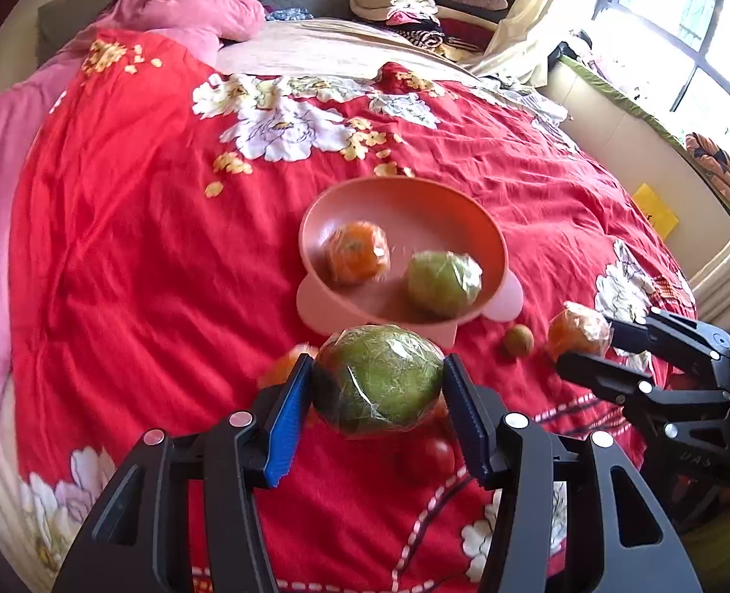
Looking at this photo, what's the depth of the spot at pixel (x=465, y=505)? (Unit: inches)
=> 5.5 inches
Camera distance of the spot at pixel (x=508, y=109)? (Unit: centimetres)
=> 48.7 centimetres
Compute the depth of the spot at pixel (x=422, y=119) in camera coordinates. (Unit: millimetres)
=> 371 millimetres
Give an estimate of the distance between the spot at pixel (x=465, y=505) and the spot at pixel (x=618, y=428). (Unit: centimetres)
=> 16.4 centimetres
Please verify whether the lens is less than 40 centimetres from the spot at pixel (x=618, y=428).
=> yes
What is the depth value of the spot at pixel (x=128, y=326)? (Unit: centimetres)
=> 15.9 centimetres
